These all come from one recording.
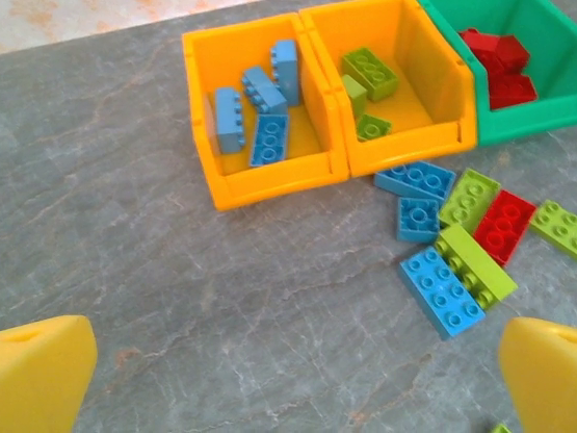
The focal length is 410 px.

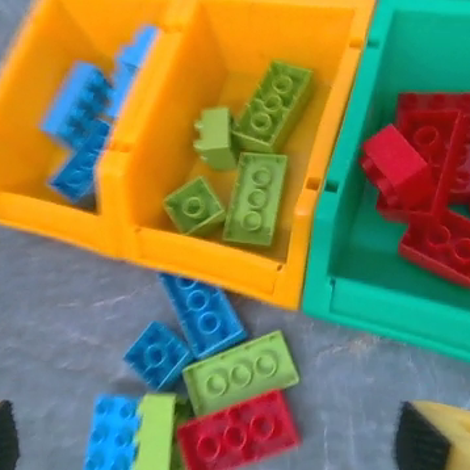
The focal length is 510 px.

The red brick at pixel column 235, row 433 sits 8.2 inches from the gripper's fingertips.
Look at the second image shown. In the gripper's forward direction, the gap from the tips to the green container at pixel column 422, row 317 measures 5.6 inches.
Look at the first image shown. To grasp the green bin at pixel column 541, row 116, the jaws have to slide right.
